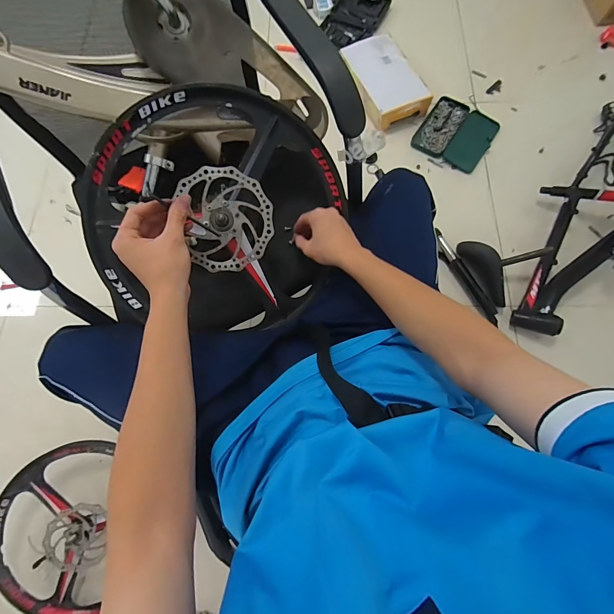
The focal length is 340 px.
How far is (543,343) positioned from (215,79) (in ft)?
3.56

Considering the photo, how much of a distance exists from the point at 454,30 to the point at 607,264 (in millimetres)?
1046

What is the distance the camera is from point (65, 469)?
2.805 feet

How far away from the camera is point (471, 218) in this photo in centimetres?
115.4

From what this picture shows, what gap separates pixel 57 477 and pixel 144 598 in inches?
32.28

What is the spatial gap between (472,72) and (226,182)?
1.27 metres

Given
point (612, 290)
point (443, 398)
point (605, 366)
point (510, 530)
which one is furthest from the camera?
point (612, 290)

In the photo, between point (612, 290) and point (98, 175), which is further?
point (612, 290)

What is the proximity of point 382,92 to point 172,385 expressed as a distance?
4.306 ft

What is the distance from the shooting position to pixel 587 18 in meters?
1.31

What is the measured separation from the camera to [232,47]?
0.54 metres

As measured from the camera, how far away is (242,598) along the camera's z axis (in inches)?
9.79

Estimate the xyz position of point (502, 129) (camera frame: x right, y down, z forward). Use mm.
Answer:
(721, -657, 1245)

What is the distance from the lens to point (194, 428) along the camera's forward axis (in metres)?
0.36

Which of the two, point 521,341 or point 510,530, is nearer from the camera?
point 510,530

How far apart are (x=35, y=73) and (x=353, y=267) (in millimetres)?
552

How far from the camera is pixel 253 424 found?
1.393ft

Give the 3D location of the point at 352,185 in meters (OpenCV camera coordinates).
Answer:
(0.082, -0.217, 0.603)

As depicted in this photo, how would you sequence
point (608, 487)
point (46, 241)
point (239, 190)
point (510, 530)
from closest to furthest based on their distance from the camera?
point (608, 487) → point (510, 530) → point (239, 190) → point (46, 241)

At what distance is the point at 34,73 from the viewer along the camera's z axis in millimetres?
500

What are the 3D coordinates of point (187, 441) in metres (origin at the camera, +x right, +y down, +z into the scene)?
(-0.121, 0.136, 0.341)

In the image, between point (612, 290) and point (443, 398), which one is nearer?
point (443, 398)

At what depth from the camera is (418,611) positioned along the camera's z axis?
19.9cm
